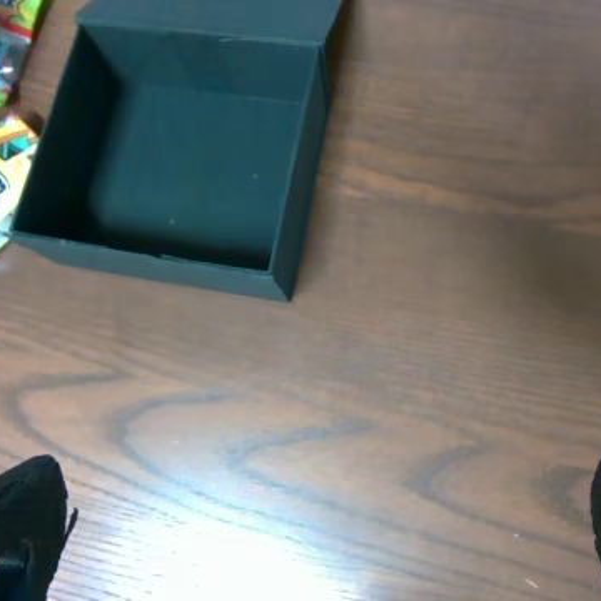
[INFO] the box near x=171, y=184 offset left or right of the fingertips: 13.2 cm left.
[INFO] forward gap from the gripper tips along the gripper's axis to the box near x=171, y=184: 39.4 cm.
